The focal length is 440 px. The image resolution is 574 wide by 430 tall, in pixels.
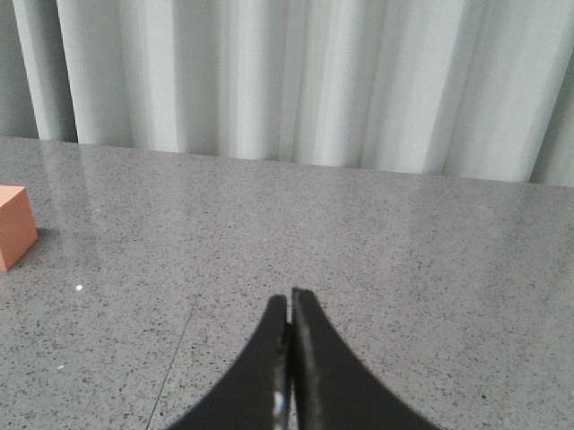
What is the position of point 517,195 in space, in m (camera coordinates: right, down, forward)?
(0.344, -0.013, 0.657)

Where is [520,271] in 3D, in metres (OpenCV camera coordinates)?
(0.257, 0.073, 0.485)

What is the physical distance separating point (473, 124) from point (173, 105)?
464 mm

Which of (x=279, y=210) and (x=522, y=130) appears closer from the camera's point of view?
(x=279, y=210)

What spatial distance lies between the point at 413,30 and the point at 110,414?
0.59 metres

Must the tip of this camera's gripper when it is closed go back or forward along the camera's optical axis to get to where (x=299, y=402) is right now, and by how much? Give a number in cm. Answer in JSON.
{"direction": "back", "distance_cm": 2.1}

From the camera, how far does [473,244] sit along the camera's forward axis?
20.81 inches

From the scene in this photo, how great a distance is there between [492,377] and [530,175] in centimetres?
47.0

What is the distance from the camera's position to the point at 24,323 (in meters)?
0.37

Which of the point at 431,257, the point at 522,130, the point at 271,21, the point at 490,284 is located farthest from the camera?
the point at 522,130

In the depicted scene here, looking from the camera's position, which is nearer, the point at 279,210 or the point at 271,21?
the point at 279,210

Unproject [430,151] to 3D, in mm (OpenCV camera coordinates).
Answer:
(229, -83, 693)

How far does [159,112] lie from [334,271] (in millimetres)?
394

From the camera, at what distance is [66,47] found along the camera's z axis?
2.126ft

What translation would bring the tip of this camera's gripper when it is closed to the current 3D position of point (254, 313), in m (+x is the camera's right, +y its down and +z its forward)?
(-0.030, 0.066, 0.282)

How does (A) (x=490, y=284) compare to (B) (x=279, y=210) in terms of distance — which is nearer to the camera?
(A) (x=490, y=284)

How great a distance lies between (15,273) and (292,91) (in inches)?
17.36

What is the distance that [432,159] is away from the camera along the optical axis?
704 millimetres

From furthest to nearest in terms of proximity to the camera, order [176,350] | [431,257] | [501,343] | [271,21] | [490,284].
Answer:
[271,21] > [431,257] > [490,284] > [501,343] > [176,350]

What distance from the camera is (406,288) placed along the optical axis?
0.44 m

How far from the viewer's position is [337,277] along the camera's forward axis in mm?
454

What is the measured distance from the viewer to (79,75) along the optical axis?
0.66m

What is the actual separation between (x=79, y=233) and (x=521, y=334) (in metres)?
0.46

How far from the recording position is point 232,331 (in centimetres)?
37.6

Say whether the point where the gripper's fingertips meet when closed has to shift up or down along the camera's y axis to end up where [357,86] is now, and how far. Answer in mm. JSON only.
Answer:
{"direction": "up", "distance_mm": 208}

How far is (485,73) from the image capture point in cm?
66.0

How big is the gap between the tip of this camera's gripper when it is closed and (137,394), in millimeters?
251
